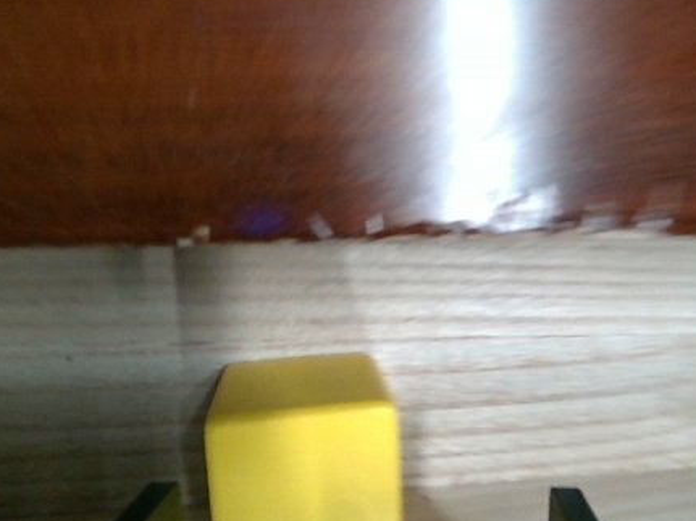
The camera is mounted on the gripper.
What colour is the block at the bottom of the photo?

Yellow

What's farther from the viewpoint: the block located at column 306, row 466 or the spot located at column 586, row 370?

The spot located at column 586, row 370.

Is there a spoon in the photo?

No, there is no spoon in view.

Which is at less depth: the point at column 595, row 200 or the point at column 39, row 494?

The point at column 595, row 200.

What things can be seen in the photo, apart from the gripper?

A yellow block, a glossy reddish-brown panel and a pale wood-grain surface

